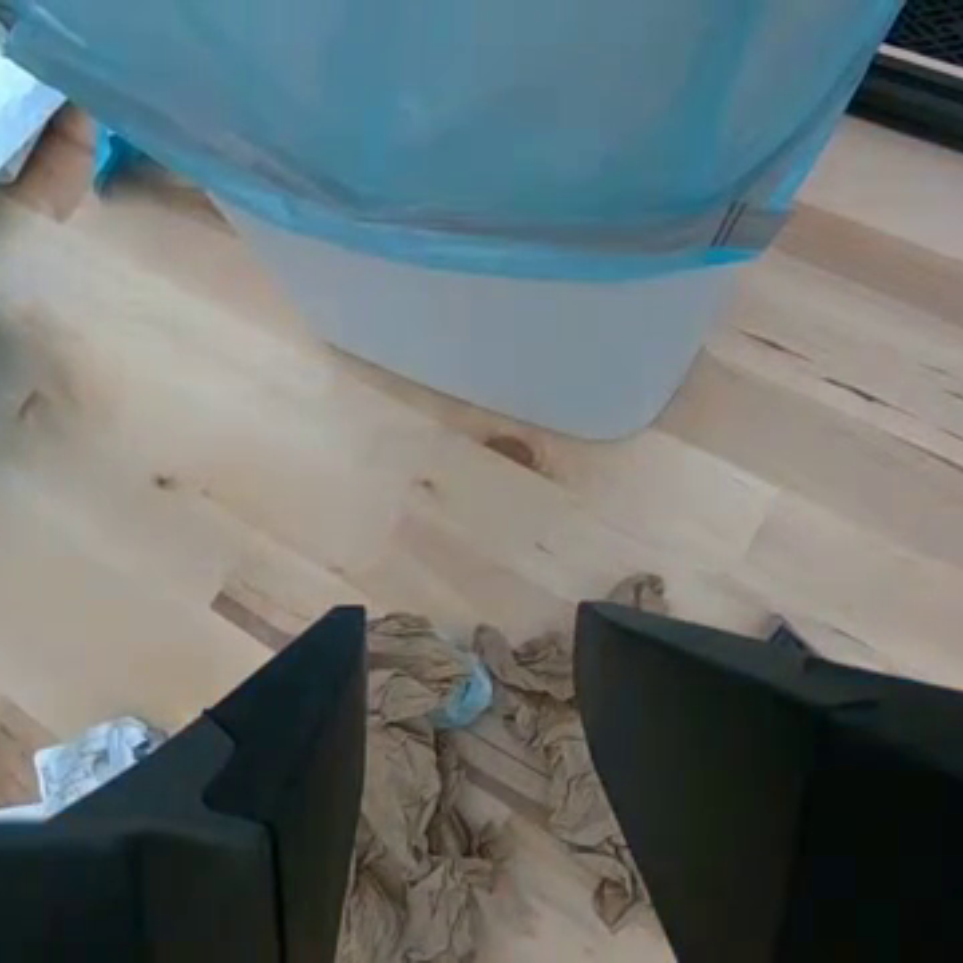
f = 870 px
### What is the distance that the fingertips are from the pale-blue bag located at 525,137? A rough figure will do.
10 cm

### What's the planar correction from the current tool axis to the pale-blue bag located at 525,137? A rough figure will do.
right by 2 cm, up by 6 cm

